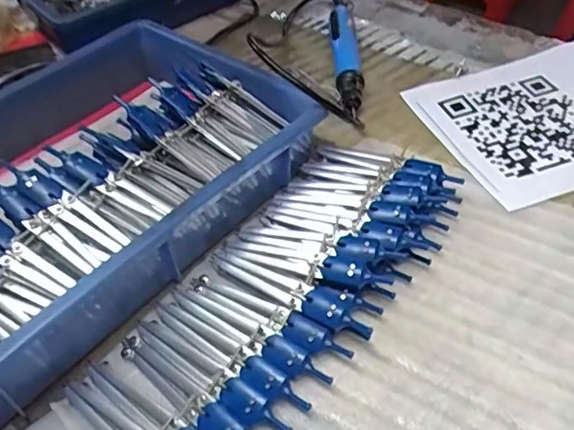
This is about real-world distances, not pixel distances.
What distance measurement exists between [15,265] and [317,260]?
0.802 ft

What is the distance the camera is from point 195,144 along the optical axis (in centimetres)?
51.6

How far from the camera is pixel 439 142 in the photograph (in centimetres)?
56.7

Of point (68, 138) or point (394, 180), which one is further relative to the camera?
point (68, 138)

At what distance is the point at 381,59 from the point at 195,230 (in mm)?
376

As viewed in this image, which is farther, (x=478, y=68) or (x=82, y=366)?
(x=478, y=68)

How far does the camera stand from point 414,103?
61.1 centimetres

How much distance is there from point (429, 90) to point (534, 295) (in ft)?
0.971

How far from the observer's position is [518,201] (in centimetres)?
49.9

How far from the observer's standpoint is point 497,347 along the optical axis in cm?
39.7

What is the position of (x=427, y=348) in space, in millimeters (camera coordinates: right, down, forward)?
(107, 102, 399)

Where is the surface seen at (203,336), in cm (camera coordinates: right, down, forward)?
(-6.6, 9.6, 41.2)

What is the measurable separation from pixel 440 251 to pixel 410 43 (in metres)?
0.378

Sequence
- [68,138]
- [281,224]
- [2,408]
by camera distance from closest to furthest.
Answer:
[2,408] < [281,224] < [68,138]

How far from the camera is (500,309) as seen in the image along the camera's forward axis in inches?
16.60

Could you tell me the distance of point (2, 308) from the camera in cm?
41.0

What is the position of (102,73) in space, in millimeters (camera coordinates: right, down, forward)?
(-219, -169, 618)

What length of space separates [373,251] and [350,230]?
0.034 m

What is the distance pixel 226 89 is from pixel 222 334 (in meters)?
0.248

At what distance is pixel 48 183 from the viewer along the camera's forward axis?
0.440m

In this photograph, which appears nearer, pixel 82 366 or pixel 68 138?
pixel 82 366

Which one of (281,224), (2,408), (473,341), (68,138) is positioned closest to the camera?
(2,408)

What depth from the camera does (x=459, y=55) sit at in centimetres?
68.8
